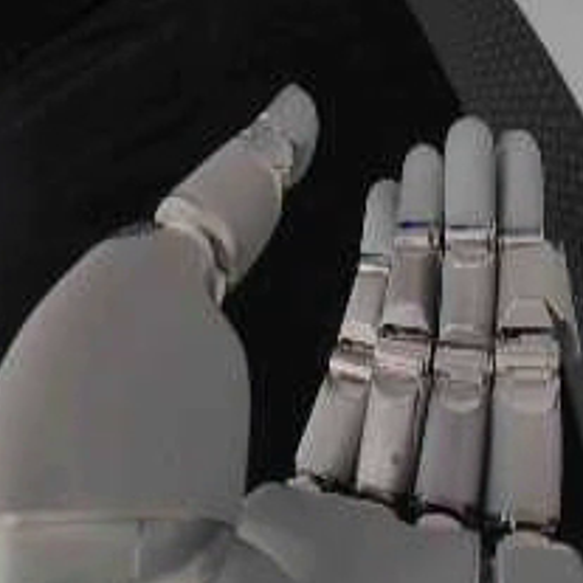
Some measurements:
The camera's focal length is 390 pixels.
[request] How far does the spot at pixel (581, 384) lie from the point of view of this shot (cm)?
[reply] 22.8 cm from the camera.
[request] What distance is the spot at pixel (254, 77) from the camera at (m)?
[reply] The spot at pixel (254, 77) sits about 0.862 m away.
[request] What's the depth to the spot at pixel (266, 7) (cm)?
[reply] That's 93.8 cm.
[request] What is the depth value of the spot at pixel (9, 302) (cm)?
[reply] Roughly 82.5 cm from the viewpoint.
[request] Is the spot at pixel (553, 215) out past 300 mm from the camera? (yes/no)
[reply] no
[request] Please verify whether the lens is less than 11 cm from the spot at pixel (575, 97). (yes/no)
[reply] no
